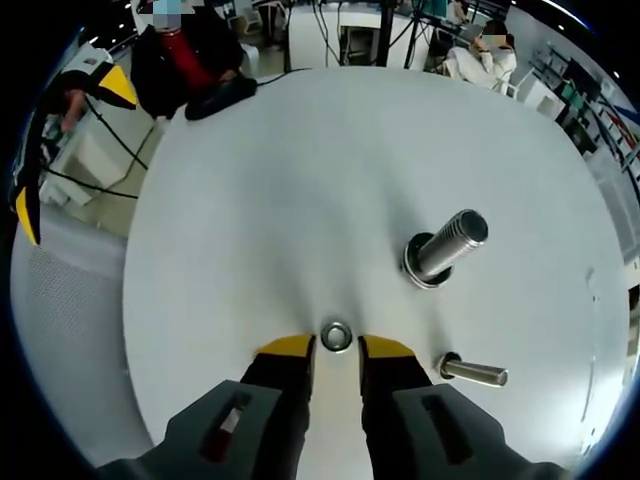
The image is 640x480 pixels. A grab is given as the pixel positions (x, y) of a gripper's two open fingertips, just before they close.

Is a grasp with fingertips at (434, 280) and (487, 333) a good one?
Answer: No

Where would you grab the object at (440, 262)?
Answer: [[397, 239], [481, 261]]

